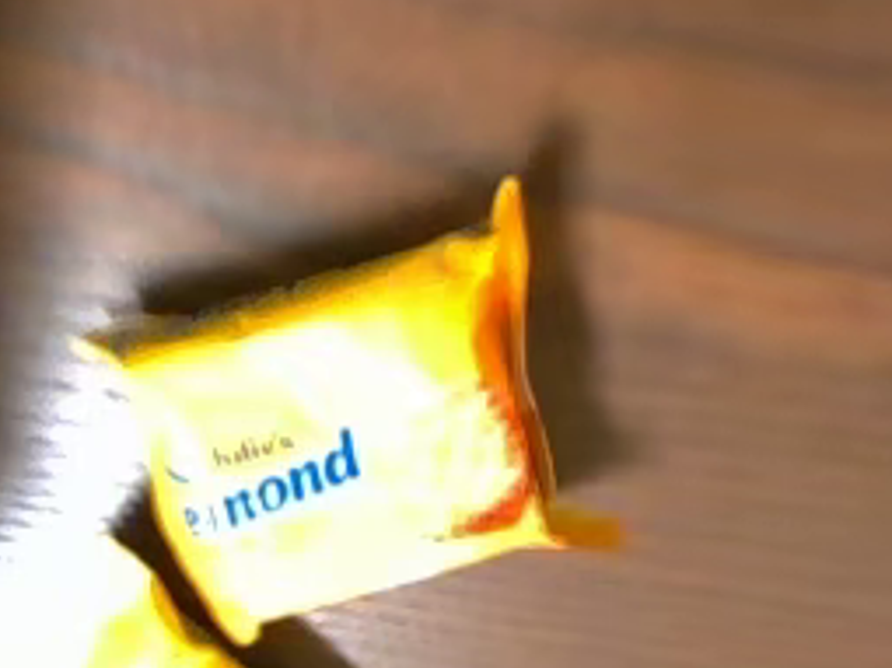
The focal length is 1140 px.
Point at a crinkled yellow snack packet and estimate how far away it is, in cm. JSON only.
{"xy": [330, 400], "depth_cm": 17.6}
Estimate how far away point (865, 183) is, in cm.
18.4
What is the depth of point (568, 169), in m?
0.19
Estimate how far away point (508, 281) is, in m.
0.17
